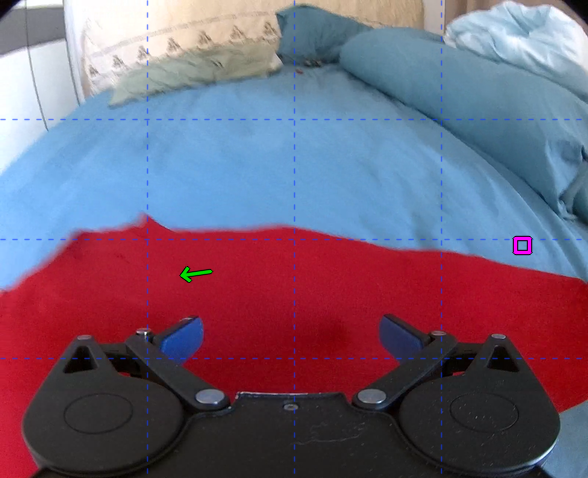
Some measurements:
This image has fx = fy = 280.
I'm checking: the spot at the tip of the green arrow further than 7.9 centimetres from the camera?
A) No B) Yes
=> B
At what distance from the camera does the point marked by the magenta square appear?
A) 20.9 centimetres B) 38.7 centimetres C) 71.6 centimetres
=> A
